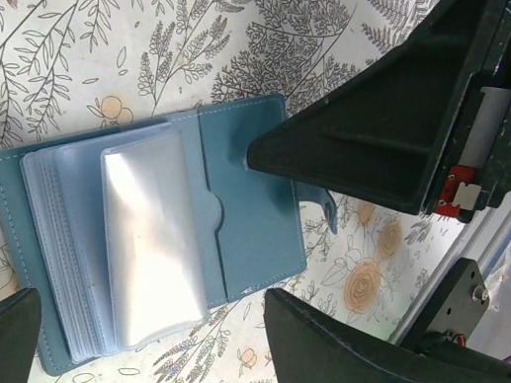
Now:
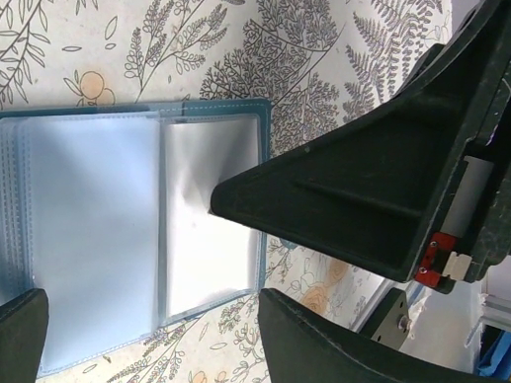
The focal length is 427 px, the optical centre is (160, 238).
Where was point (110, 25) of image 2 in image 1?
[120, 55]
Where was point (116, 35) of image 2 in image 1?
[126, 62]
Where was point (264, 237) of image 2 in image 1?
[298, 220]
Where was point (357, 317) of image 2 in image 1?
[420, 291]
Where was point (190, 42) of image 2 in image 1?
[195, 55]
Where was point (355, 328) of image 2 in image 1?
[419, 302]
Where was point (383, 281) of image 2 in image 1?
[447, 252]
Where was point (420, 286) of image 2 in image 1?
[497, 254]
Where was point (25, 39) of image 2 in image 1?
[51, 81]
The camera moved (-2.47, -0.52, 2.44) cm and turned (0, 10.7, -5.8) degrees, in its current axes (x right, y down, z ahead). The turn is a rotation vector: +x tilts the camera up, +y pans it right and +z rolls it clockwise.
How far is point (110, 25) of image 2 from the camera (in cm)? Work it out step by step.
Same point in image 1: (120, 55)
Lens distortion: small
With the camera's turn undone = (120, 55) rotated by (0, -10.7, 5.8) degrees = (57, 42)
Parallax in x = 57 - 110 = -53 px
Pixels from centre = 57 - 160 = -103 px
Depth = (focal length * move right - pixels from centre * move ahead) / parallax = (427 * (-2.47) - (-103) * 2.44) / (-53) = (-1054.69 - (-251.32)) / (-53) = -803.37 / (-53) = 15.2 cm
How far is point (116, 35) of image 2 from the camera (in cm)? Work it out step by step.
Same point in image 1: (126, 62)
Lens distortion: small
With the camera's turn undone = (126, 62) rotated by (0, -10.7, 5.8) degrees = (63, 50)
Parallax in x = 63 - 116 = -53 px
Pixels from centre = 63 - 160 = -97 px
Depth = (focal length * move right - pixels from centre * move ahead) / parallax = (427 * (-2.47) - (-97) * 2.44) / (-53) = (-1054.69 - (-236.68)) / (-53) = -818.01 / (-53) = 15.4 cm
